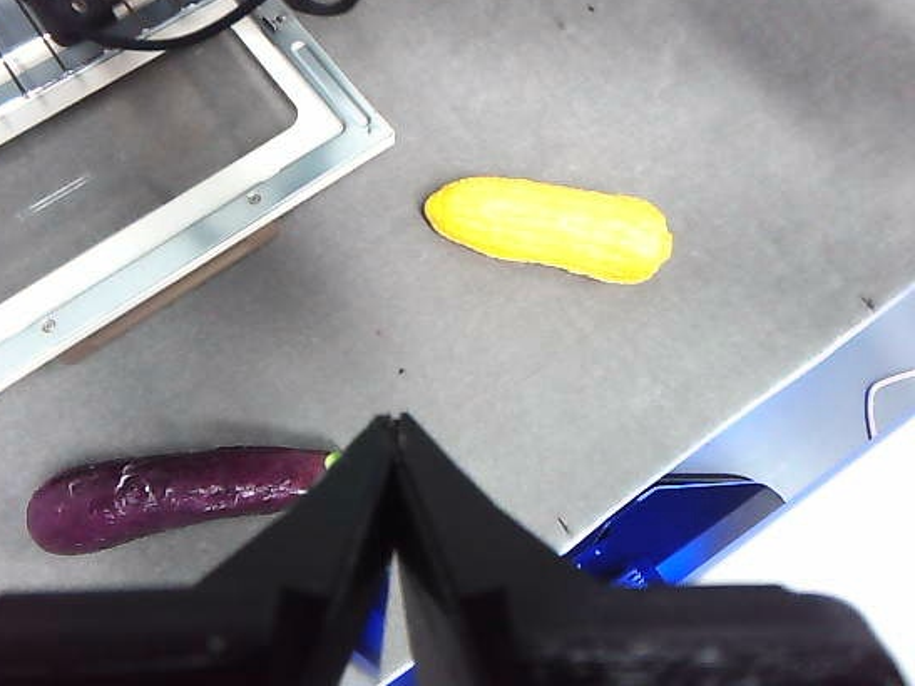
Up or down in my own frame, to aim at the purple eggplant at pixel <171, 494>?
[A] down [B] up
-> [A]
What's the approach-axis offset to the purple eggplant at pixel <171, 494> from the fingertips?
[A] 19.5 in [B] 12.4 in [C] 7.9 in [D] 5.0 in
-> [C]
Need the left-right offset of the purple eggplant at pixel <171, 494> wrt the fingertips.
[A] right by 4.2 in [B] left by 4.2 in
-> [B]
